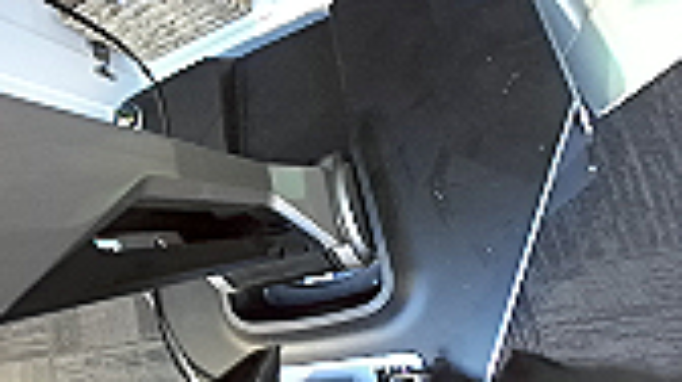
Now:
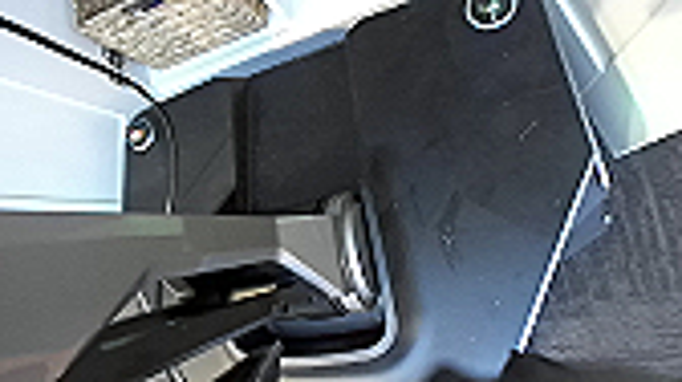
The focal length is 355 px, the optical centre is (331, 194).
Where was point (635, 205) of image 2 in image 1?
[619, 164]
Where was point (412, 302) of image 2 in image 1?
[407, 258]
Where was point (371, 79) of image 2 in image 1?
[356, 46]
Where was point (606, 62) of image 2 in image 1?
[582, 19]
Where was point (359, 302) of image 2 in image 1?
[355, 256]
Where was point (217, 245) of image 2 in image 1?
[209, 175]
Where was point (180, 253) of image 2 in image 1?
[173, 173]
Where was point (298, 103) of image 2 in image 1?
[285, 78]
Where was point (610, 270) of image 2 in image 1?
[599, 229]
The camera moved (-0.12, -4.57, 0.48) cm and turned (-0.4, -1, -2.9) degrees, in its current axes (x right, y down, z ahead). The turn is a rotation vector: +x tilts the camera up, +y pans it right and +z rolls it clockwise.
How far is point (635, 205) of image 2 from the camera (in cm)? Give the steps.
Match in image 1: (619, 164)
Lens distortion: small
With the camera's turn undone = (619, 164) rotated by (0.4, 1, 2.9) degrees = (631, 176)
Parallax in y = 176 - 205 = -29 px
Pixels from centre = 176 - 194 = -18 px
Depth = (focal length · move down - pixels from centre · move ahead) / parallax = (355 · (-4.57) - (-18) · 0.48) / (-29) = (-1622.35 - (-8.64)) / (-29) = -1613.71 / (-29) = 55.6 cm
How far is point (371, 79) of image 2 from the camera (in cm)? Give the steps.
Match in image 1: (356, 46)
Lens distortion: small
With the camera's turn undone = (356, 46) rotated by (0.4, 1, 2.9) degrees = (370, 44)
Parallax in y = 44 - 79 = -35 px
Pixels from centre = 44 - 194 = -150 px
Depth = (focal length · move down - pixels from centre · move ahead) / parallax = (355 · (-4.57) - (-150) · 0.48) / (-35) = (-1622.35 - (-72)) / (-35) = -1550.35 / (-35) = 44.3 cm
